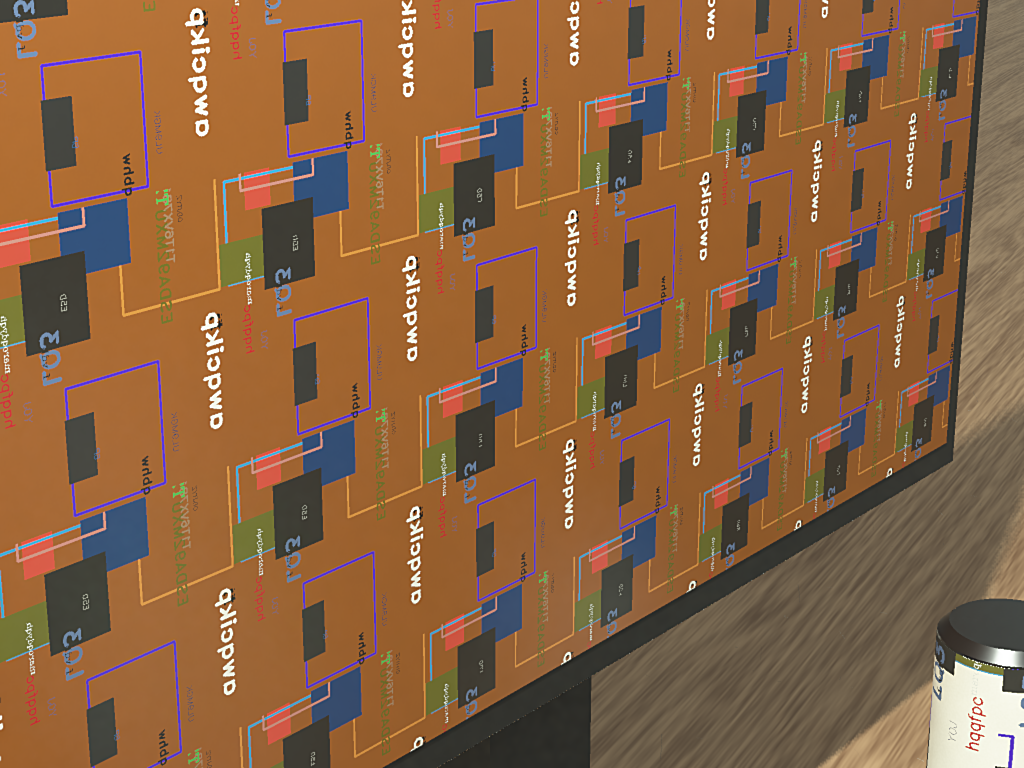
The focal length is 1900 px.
Is the surface at (x=291, y=196) located more distant from the camera compared to the surface at (x=762, y=552)? True or false?

False

Could you estimate how far the surface at (x=538, y=686) is from the camera?

24.0 inches

Depth to the surface at (x=547, y=618), please.

23.8 inches

is the surface at (x=805, y=687) further away than 84 inches from cam
True or false?

False

How far off is the surface at (x=324, y=13) from whoever took this picture?

18.7 inches

Estimate the camera's range to the surface at (x=712, y=615).

39.6 inches

